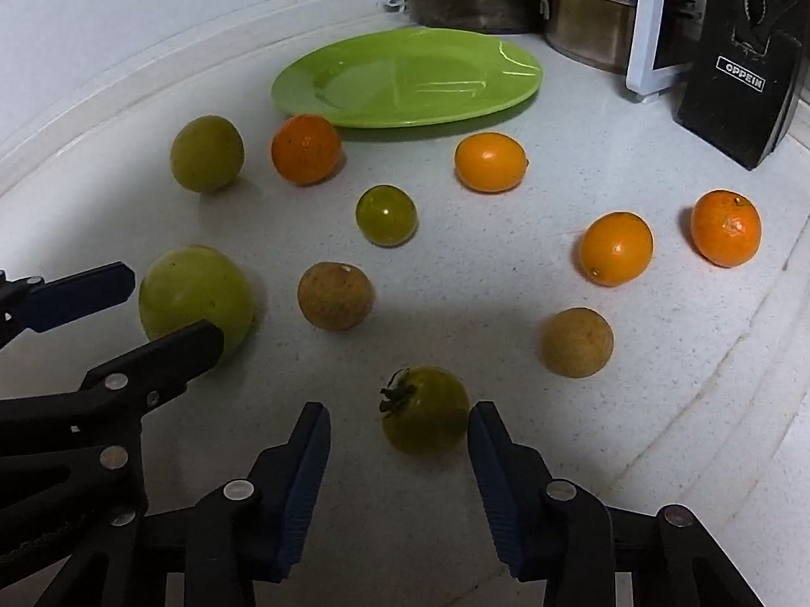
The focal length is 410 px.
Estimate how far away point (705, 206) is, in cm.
16.3
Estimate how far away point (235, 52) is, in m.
0.435
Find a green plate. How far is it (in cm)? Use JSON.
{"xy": [387, 79], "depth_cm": 31.5}
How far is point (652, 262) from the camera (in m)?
0.176
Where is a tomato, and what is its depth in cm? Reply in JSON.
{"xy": [424, 407], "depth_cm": 12.1}
